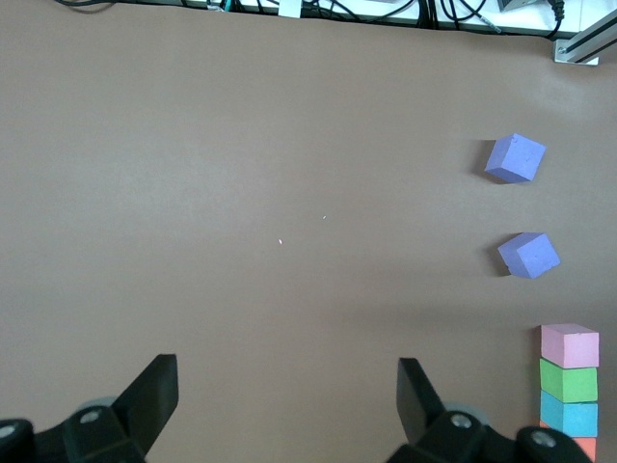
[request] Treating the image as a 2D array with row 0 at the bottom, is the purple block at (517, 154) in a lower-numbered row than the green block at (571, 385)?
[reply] No
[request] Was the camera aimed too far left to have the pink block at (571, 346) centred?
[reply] Yes
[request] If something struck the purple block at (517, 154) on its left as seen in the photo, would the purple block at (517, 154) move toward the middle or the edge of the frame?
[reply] The edge
